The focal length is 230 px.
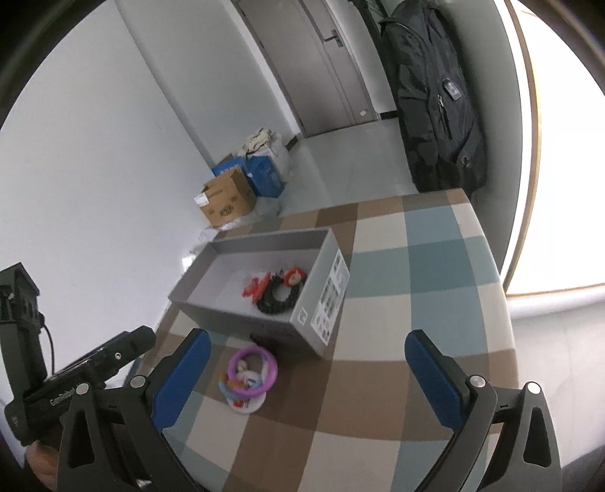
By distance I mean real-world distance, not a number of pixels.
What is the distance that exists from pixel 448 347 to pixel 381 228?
0.545ft

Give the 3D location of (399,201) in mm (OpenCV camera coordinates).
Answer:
(124, -84, 294)

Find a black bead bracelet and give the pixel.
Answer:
(278,299)

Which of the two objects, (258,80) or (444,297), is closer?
(444,297)

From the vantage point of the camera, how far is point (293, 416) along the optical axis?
0.158 meters

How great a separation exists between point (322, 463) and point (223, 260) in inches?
10.77

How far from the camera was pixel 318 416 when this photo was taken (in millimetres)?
152

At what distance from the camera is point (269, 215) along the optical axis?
1.243m

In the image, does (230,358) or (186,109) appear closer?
(230,358)

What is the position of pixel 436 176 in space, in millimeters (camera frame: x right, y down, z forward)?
(259, -176, 399)

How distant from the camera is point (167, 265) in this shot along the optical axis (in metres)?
1.036

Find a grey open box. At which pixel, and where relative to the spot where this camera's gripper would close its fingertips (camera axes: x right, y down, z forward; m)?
(234,318), offset (-0.063, 0.009, 0.056)

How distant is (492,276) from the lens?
0.541 ft

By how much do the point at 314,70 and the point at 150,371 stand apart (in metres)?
2.599

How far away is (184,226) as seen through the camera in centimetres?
113.2

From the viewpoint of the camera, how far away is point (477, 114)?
0.900 feet

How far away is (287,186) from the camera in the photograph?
1587 millimetres

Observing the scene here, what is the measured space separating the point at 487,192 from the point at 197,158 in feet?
4.660

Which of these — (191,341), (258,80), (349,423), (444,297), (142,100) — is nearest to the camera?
(191,341)
